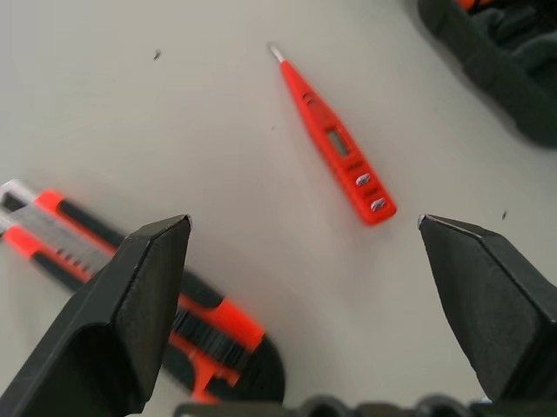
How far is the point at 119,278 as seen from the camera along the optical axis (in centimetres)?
6.5

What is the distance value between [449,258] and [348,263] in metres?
0.075

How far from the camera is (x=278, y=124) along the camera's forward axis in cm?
18.2

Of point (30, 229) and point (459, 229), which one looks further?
point (30, 229)

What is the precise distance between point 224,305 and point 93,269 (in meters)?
0.056

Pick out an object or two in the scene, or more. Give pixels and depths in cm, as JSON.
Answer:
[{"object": "knife", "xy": [245, 354], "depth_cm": 13.5}, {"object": "tester", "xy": [335, 142], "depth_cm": 17.1}]

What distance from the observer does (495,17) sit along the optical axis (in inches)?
7.42

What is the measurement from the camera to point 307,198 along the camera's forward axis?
0.560 feet

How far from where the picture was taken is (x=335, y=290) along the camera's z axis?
156mm

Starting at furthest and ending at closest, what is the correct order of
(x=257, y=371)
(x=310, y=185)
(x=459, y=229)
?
(x=310, y=185), (x=257, y=371), (x=459, y=229)

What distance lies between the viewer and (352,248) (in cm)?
16.4

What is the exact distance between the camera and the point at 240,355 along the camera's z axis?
0.135 metres

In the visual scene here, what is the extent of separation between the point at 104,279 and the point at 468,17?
0.210 m

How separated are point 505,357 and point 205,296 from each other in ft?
0.357

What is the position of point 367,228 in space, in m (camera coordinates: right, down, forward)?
(0.043, 0.009, 0.167)

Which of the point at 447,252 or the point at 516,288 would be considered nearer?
the point at 516,288

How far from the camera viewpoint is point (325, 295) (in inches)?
6.12

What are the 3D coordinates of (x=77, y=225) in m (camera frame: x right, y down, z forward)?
(-0.088, 0.007, 0.150)
